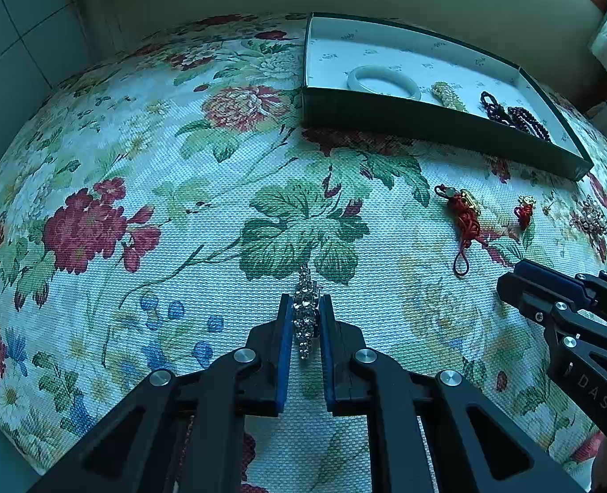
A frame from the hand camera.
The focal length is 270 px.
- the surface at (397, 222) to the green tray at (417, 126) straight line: 81 millimeters
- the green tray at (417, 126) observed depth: 173 millimeters
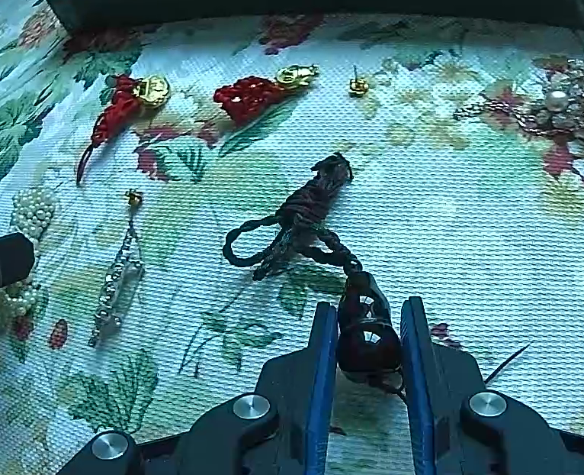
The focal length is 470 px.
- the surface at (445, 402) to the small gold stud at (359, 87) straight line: 136 millimeters
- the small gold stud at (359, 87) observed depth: 179 millimeters
